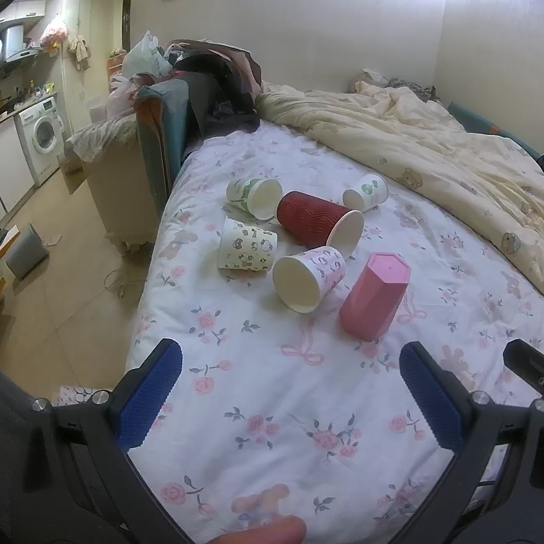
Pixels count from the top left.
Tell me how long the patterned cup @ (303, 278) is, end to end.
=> 8.8 cm.
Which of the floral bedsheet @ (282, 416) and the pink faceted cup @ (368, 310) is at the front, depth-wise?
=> The floral bedsheet.
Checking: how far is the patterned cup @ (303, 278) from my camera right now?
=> 28.1 cm.
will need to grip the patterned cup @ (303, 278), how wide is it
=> 6.2 cm.
